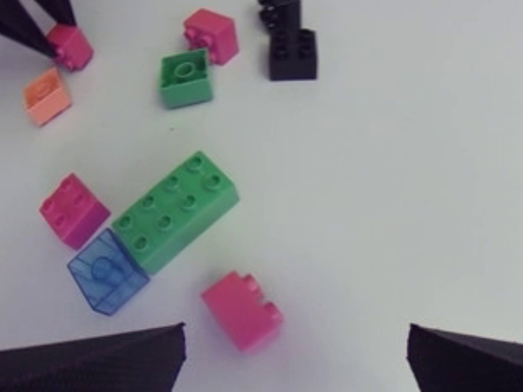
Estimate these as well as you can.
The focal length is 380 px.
In the wrist camera image, does the orange brick at (x=44, y=93) need to be moved right or left to be at the green brick at (x=172, y=214)?
A) right B) left
A) right
what's the camera-frame offset from the green brick at (x=172, y=214) to the translucent blue brick at (x=108, y=278) (left/right, up/down, forward/back)?
A) 3.1 cm to the left, 3.2 cm up, 1.2 cm back B) 3.1 cm to the left, 3.2 cm down, 1.2 cm back C) 3.1 cm to the right, 3.2 cm up, 1.2 cm back D) 3.1 cm to the right, 3.2 cm down, 1.2 cm back
B) 3.1 cm to the left, 3.2 cm down, 1.2 cm back
Which vertical direction in the frame gets the translucent blue brick at (x=108, y=278) over to the orange brick at (x=44, y=93)?
A) up B) down
A) up
